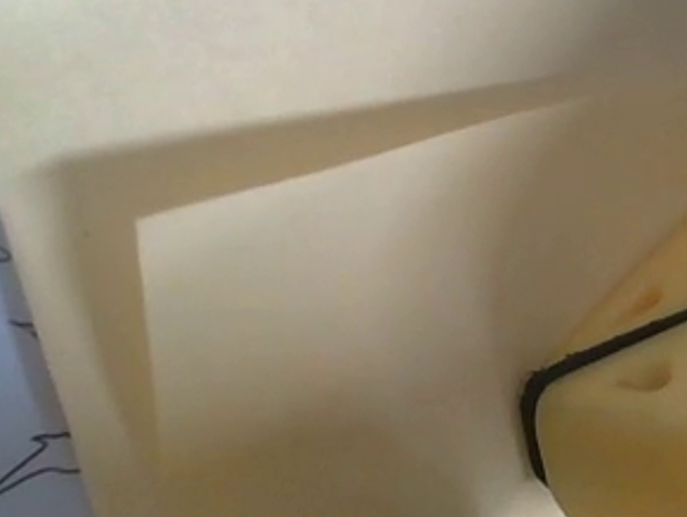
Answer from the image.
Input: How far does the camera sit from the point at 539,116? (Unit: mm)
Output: 88
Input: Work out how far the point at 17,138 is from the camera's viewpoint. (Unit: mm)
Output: 72
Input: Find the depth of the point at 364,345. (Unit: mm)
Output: 84
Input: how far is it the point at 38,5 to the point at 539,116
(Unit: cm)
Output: 4.5
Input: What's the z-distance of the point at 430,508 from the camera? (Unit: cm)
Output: 9.0
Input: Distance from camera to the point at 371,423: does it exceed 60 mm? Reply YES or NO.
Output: YES
